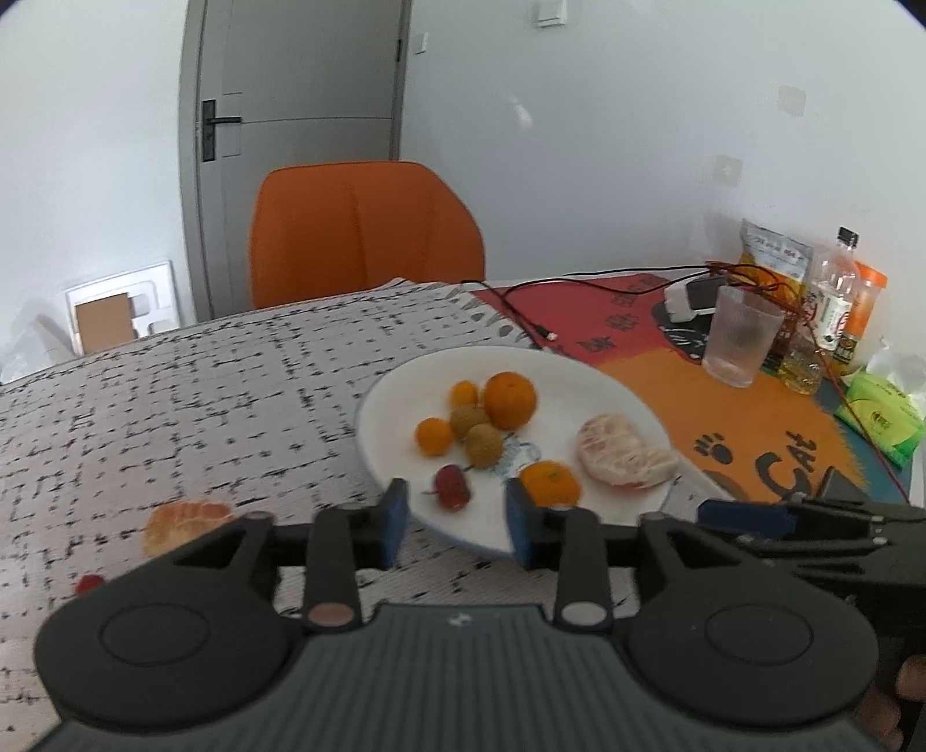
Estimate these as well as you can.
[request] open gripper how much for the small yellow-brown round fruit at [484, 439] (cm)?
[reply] 2.5
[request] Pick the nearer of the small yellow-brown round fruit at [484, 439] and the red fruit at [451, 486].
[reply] red fruit
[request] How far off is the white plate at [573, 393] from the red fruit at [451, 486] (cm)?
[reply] 14.5
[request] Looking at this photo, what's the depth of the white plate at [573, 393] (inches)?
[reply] 13.2
